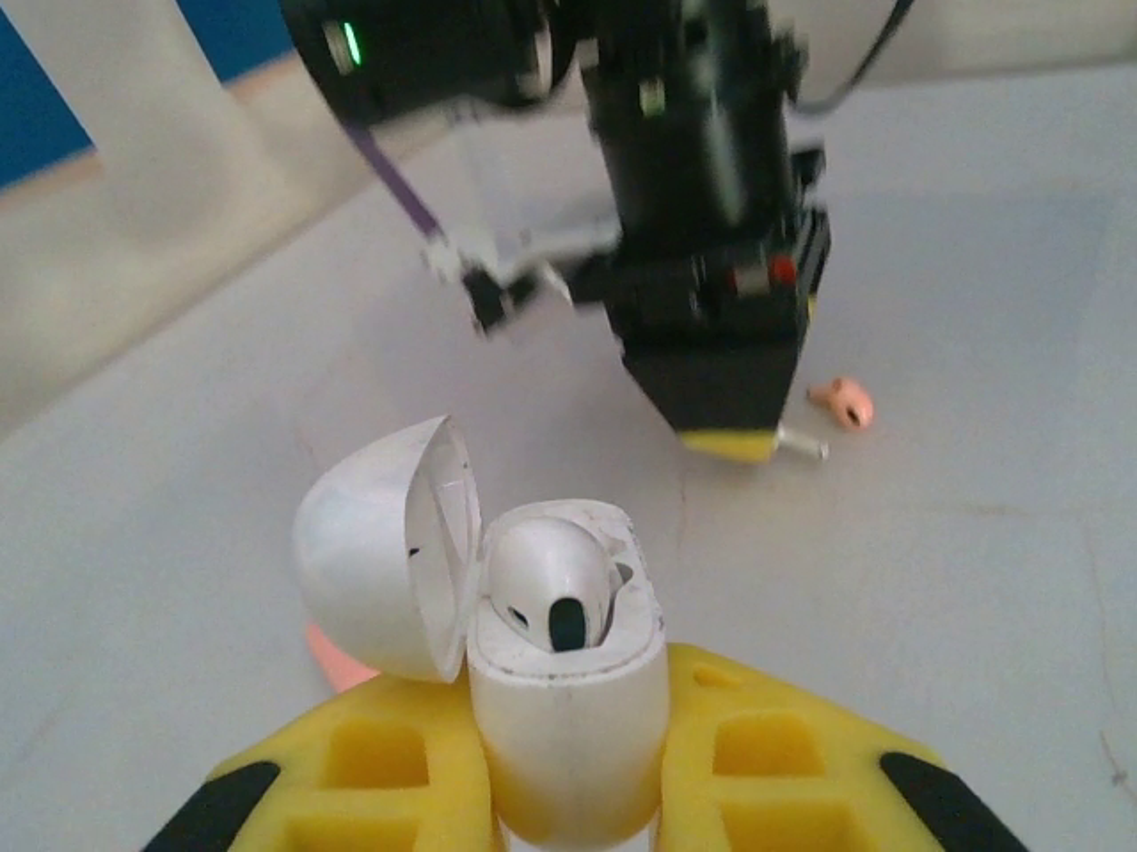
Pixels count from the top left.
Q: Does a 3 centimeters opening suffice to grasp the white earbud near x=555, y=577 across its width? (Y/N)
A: Y
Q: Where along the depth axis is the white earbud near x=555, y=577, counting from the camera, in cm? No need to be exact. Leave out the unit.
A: 7
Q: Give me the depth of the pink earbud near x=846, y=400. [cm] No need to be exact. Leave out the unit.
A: 28
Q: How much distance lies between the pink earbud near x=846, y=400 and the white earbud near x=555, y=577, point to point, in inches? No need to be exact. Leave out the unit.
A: 9
